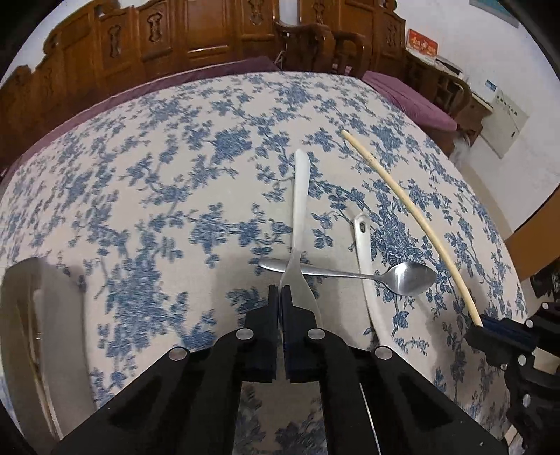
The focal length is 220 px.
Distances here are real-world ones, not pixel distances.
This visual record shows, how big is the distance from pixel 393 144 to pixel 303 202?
0.651 feet

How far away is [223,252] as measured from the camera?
16.4 cm

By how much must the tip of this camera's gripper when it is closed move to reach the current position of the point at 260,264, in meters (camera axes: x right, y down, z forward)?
(-0.014, -0.015, 0.031)

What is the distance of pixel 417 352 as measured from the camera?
13.0cm

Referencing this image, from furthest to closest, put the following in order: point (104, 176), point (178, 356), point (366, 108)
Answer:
1. point (366, 108)
2. point (104, 176)
3. point (178, 356)

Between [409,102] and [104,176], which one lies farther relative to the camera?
[409,102]

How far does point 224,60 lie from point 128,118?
75.9cm

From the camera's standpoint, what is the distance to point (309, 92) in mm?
329

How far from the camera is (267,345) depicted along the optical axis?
0.252ft

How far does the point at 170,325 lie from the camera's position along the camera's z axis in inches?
5.20

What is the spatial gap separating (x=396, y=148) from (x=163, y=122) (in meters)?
0.35

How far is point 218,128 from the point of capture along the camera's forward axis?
24.9 centimetres

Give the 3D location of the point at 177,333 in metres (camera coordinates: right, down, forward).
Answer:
(-0.073, 0.068, 0.130)

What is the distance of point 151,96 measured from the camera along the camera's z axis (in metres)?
0.32

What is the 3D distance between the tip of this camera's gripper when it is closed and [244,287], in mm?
33

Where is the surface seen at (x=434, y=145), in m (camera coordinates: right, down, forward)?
(0.287, -0.172, 0.294)

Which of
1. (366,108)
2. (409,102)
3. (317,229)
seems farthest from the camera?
(409,102)

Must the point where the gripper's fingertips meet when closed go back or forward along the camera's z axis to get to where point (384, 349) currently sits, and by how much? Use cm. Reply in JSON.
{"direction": "back", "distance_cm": 6.5}

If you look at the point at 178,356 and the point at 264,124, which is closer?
the point at 178,356

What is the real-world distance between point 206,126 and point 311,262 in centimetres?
22.7

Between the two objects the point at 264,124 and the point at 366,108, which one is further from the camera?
the point at 366,108

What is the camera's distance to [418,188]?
0.22 metres

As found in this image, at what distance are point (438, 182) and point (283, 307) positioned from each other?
0.932 ft

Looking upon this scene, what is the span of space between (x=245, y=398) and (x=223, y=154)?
9.10 inches

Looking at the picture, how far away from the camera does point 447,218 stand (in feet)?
0.67

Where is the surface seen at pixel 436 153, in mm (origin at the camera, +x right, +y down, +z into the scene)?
(269, -145, 277)

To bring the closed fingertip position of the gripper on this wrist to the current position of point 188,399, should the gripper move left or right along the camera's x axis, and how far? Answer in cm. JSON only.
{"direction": "left", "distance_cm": 2.9}
